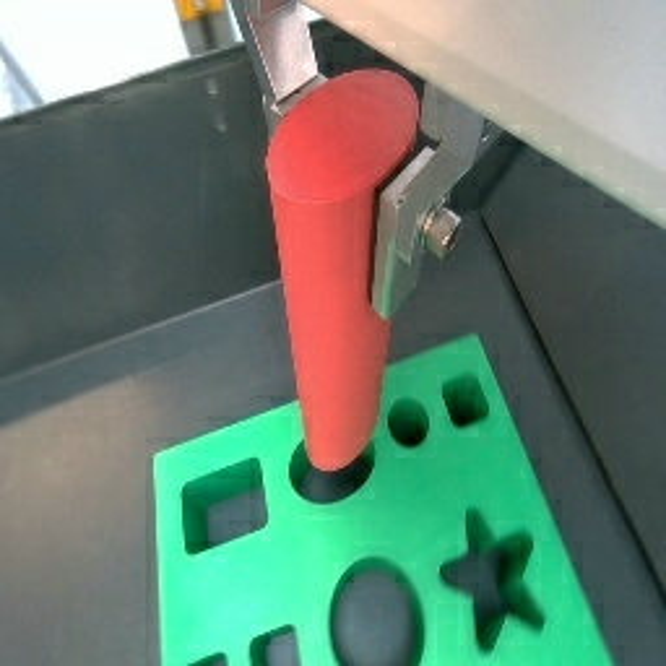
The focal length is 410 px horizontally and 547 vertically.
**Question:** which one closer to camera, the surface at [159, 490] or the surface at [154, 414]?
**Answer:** The surface at [159, 490].

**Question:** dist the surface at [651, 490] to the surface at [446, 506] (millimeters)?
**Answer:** Approx. 143 mm.

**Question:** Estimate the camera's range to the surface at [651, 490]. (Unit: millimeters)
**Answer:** Approx. 264 mm.

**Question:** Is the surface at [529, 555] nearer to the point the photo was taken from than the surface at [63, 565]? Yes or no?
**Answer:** Yes.

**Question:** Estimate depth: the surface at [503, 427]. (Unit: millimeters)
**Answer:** Approx. 260 mm.

